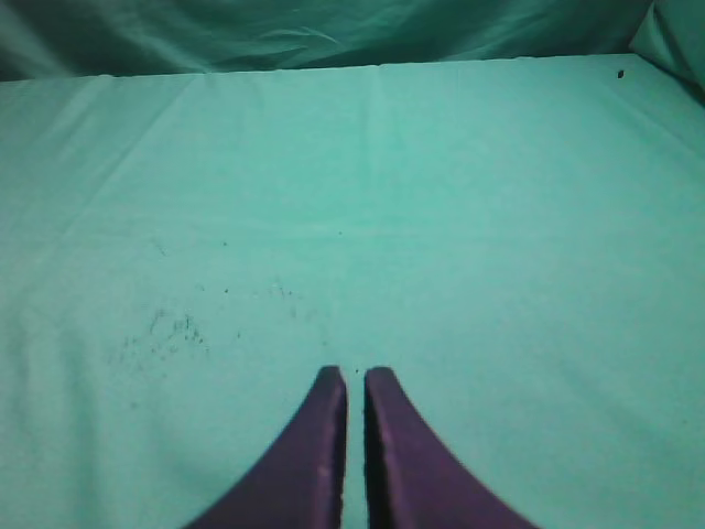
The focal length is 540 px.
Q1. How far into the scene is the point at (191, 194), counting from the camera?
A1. 18.1 inches

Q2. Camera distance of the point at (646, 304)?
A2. 12.4 inches

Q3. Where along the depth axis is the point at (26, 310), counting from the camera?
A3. 14.1 inches

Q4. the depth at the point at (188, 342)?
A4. 12.7 inches

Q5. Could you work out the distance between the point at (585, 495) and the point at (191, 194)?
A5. 14.2 inches

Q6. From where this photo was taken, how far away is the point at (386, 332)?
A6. 12.5 inches

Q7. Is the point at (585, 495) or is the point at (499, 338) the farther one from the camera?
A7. the point at (499, 338)

